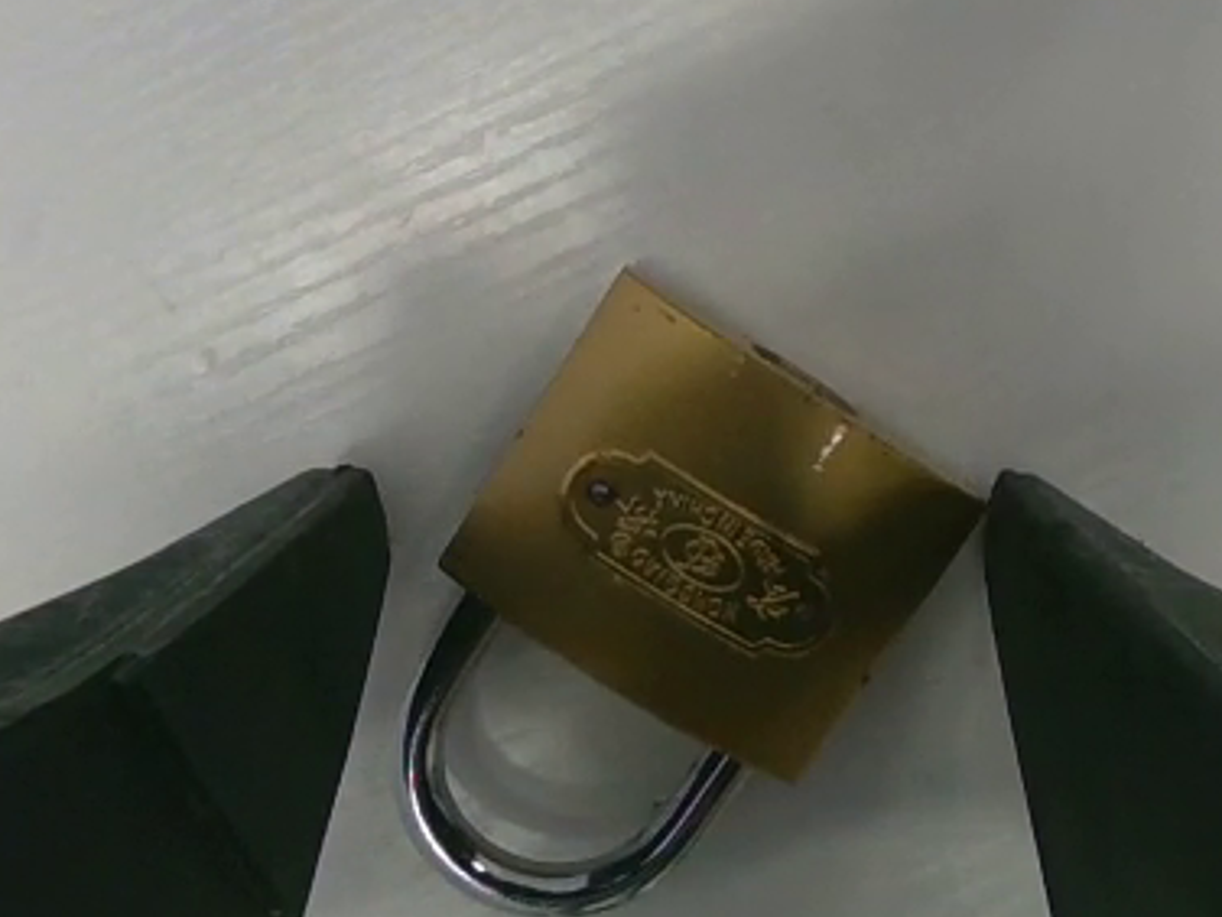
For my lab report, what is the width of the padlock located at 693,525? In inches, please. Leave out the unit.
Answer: 1.8
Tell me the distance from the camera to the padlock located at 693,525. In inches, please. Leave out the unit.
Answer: 5.5
